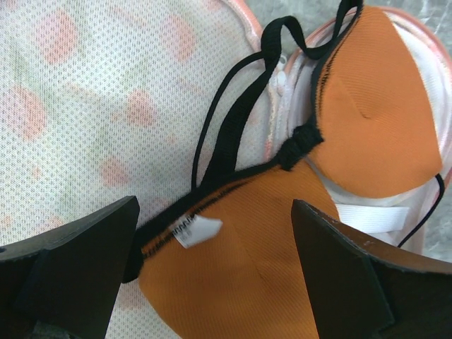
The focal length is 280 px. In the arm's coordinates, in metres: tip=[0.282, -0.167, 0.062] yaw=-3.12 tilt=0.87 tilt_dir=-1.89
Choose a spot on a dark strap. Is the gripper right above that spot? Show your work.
Dark strap: at (222, 165)
Going straight down, the gripper lands at: (204, 198)
Offset right in the image ≈ 0.019 m
Offset up in the image ≈ 0.018 m
Image right, in the arm's axes = (cos(yaw), sin(yaw)) = (cos(-3.12), sin(-3.12)) = (-1.000, -0.022)
Image up, in the arm's axes = (-sin(yaw), cos(yaw)) = (0.022, -1.000)
Move = offset right · image right + offset up · image up = 0.019 · (-1.000, -0.022) + 0.018 · (0.022, -1.000) = (-0.019, -0.018) m
Target = tip + move = (0.282, -0.167) + (-0.019, -0.018) = (0.263, -0.185) m
Distance to move = √((-0.019)² + (-0.018)²) = 0.026 m
Lined up (within 0.02 m)? 0.026 ≥ 0.02, so no
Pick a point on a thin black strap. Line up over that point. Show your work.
Thin black strap: at (438, 176)
Going straight down, the gripper lands at: (204, 198)
Offset right in the image ≈ 0.222 m
Offset up in the image ≈ 0.007 m
Image right, in the arm's axes = (cos(yaw), sin(yaw)) = (cos(-3.12), sin(-3.12)) = (-1.000, -0.022)
Image up, in the arm's axes = (-sin(yaw), cos(yaw)) = (0.022, -1.000)
Move = offset right · image right + offset up · image up = 0.222 · (-1.000, -0.022) + 0.007 · (0.022, -1.000) = (-0.222, -0.012) m
Target = tip + move = (0.282, -0.167) + (-0.222, -0.012) = (0.060, -0.179) m
Distance to move = √((-0.222)² + (-0.012)²) = 0.222 m
Lined up before moving (within 0.02 m)? 0.222 ≥ 0.02, so no
